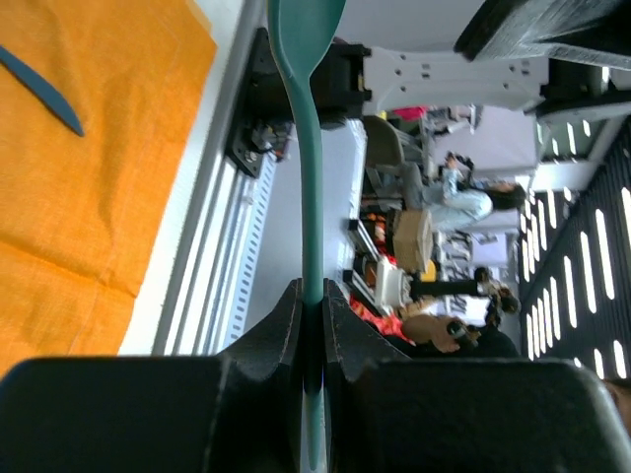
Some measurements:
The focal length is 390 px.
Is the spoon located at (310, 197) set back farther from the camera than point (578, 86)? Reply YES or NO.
NO

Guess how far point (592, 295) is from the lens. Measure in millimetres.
3714

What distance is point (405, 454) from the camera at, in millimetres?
29

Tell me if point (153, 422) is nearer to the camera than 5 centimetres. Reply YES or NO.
YES

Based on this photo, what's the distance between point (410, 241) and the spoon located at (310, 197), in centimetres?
234.2

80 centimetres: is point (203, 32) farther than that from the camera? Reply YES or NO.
NO

